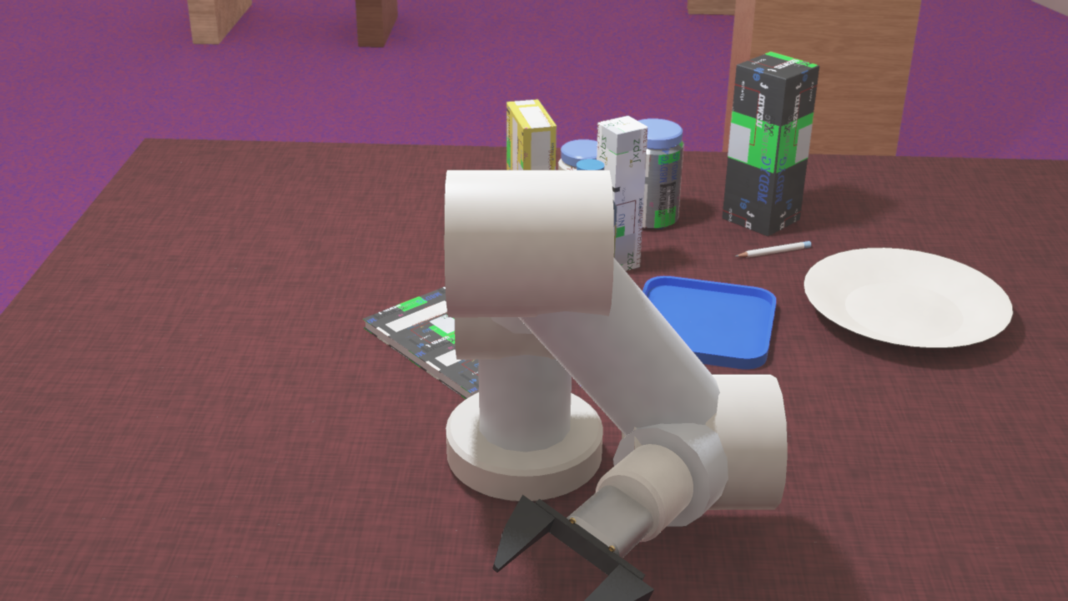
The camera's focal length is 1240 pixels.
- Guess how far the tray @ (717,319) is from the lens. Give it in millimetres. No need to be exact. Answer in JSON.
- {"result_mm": 1361}
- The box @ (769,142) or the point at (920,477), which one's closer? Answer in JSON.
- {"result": "point at (920,477)"}
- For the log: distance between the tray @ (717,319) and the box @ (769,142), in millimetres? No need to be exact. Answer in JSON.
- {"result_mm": 261}
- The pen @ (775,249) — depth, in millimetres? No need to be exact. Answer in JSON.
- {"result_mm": 1500}
